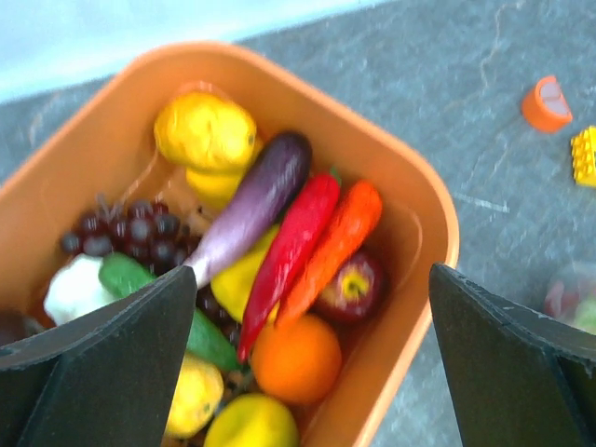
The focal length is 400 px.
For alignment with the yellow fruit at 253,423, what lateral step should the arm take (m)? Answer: Left 0.045 m.
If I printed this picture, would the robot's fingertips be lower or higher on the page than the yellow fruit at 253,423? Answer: Higher.
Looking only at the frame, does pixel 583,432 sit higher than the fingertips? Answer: No.
